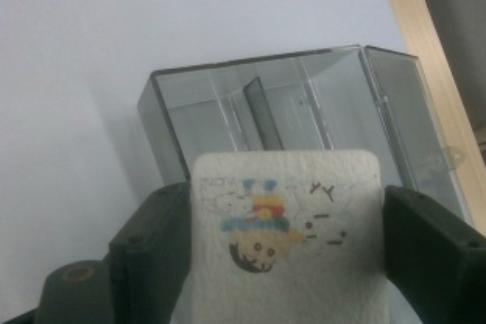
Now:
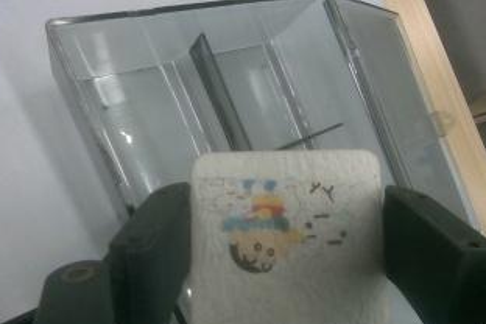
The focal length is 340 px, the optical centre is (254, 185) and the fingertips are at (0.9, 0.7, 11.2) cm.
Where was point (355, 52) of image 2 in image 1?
[384, 98]
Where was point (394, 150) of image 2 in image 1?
[410, 173]
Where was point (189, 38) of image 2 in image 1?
[245, 79]
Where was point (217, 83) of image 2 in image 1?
[263, 114]
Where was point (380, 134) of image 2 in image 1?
[397, 157]
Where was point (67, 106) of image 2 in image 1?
[145, 132]
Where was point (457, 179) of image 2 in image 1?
[463, 209]
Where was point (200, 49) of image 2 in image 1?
[253, 88]
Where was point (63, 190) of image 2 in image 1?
[135, 202]
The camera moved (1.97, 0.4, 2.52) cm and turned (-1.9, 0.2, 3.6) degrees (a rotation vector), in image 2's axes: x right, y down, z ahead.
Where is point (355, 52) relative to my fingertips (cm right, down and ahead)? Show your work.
Same point in image 1: (384, 98)
Lens distortion: small
With the camera's turn undone = (384, 98) rotated by (1.9, -0.2, -3.6) degrees = (378, 78)
Disparity in y = 78 - 52 = 26 px
Pixels from centre = 78 - 185 = -107 px
Depth = (focal length * move down - pixels from centre * move ahead) / disparity = (340 * 0.4 - (-107) * 2.52) / 26 = (136 - (-269.64)) / 26 = 405.64 / 26 = 15.6 cm
Right of the camera = (x - centre x) * depth / focal length = (355 - 254) * 15.6 / 340 = 4.6 cm
Down from the camera = (y - centre y) * depth / focal length = (52 - 185) * 15.6 / 340 = -6.1 cm
From the fingertips = (right, down, depth) - fingertips = (4.6, -6.1, 15.6) - (0.9, 0.7, 11.2) = (3.7, -6.8, 4.4) cm
Would the fingertips close on that exact spot? no
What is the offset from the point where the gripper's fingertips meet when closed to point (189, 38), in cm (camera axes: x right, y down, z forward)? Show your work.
Same point in image 1: (245, 79)
Lens distortion: small
With the camera's turn undone = (245, 79) rotated by (1.9, -0.2, -3.6) degrees = (237, 67)
Disparity in x = 237 - 189 = 48 px
Pixels from centre = 237 - 254 = -17 px
Depth = (focal length * move right - pixels from centre * move ahead) / disparity = (340 * 1.97 - (-17) * 2.52) / 48 = (669.8 - (-42.84)) / 48 = 712.64 / 48 = 14.8 cm
Right of the camera = (x - centre x) * depth / focal length = (189 - 254) * 14.8 / 340 = -2.8 cm
Down from the camera = (y - centre y) * depth / focal length = (38 - 185) * 14.8 / 340 = -6.4 cm
From the fingertips = (right, down, depth) - fingertips = (-2.8, -6.4, 14.8) - (0.9, 0.7, 11.2) = (-3.7, -7.1, 3.6) cm
Would the fingertips close on that exact spot? no
